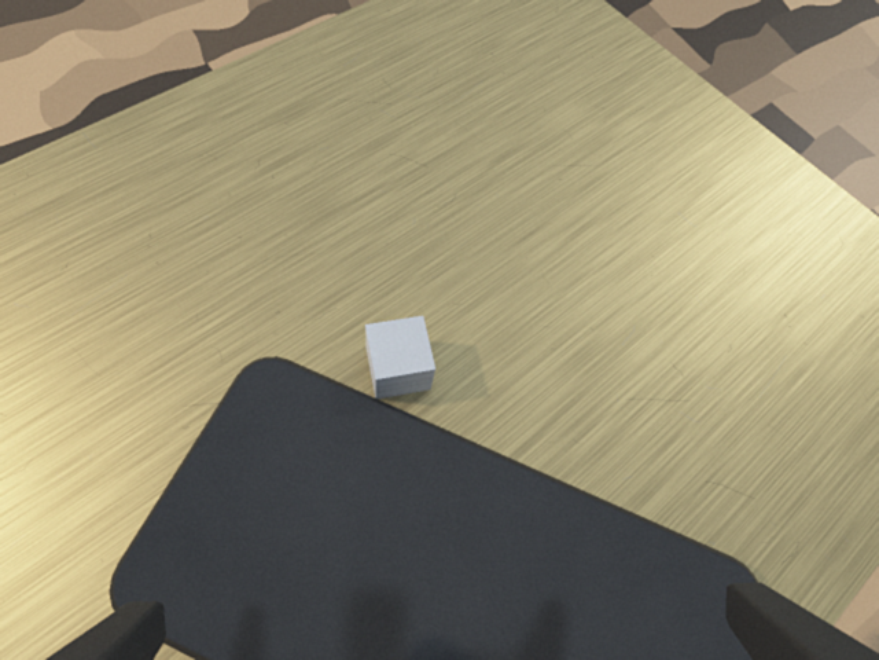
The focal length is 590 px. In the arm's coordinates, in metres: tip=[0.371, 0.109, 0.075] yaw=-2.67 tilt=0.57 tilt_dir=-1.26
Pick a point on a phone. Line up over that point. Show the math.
Phone: pixel (404, 545)
Where the gripper would land: (424, 610)
Offset right in the image ≈ -0.005 m
Offset up in the image ≈ 0.016 m
Image right, in the arm's axes = (cos(yaw), sin(yaw)) = (cos(-2.67), sin(-2.67)) = (-0.891, -0.454)
Image up, in the arm's axes = (-sin(yaw), cos(yaw)) = (0.454, -0.891)
Move = offset right × image right + offset up × image up = -0.005 × (-0.891, -0.454) + 0.016 × (0.454, -0.891) = (0.012, -0.012) m
Goal = tip + move = (0.371, 0.109) + (0.012, -0.012) = (0.383, 0.097) m
Length of the move = √(0.012² + (-0.012)²) = 0.017 m
Lined up already (within 0.02 m)? 0.017 < 0.02, so yes
